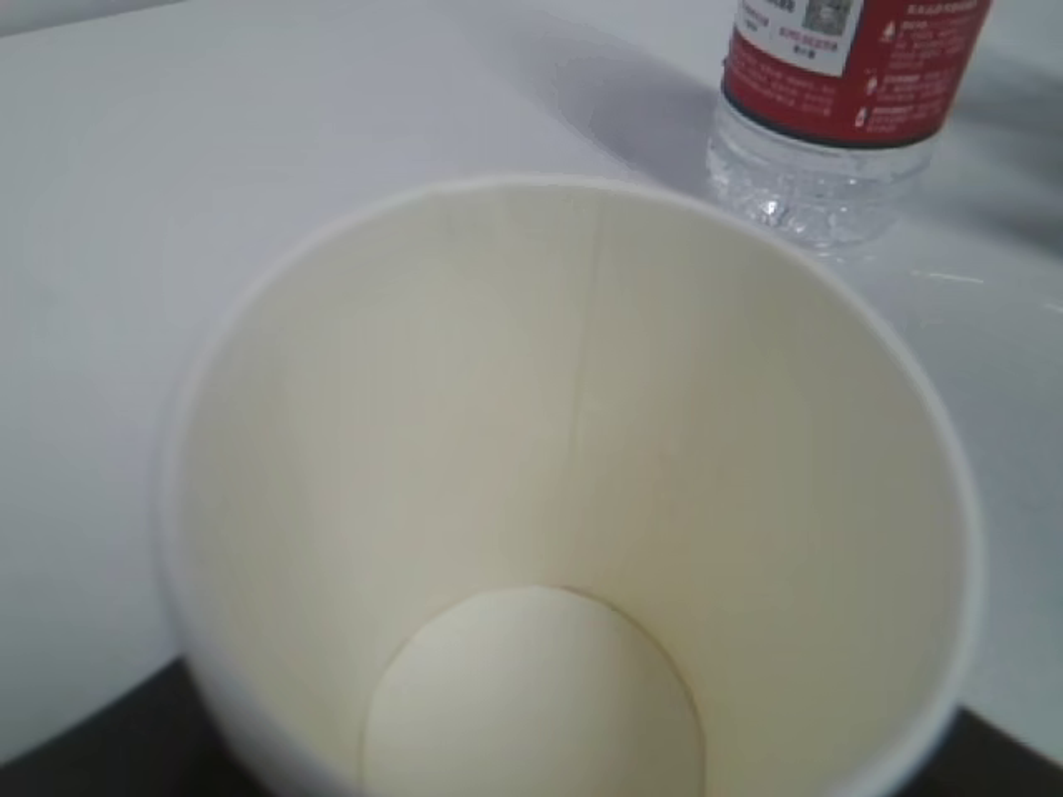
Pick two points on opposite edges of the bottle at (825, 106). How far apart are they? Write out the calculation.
Physical size ≈ 5.9 cm
Edges: (722, 82), (937, 132)
Size in pixels = √((937 - 722)² + (132 - 82)²) = 221 px
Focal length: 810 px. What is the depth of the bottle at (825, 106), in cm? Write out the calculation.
Depth = focal length · physical size / size in pixels = 810 · 5.9 / 221 = 21.6 cm
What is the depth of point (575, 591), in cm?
15.2
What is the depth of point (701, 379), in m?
0.12
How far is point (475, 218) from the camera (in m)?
0.10
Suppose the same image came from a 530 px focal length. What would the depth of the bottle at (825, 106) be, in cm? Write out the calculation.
Depth = focal length · physical size / size in pixels = 530 · 5.9 / 221 = 14.1 cm
